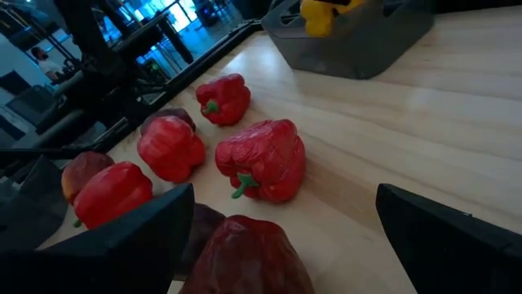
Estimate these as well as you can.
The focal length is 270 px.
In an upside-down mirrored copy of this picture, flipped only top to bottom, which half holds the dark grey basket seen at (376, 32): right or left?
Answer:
right
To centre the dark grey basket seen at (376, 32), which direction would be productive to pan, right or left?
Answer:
right
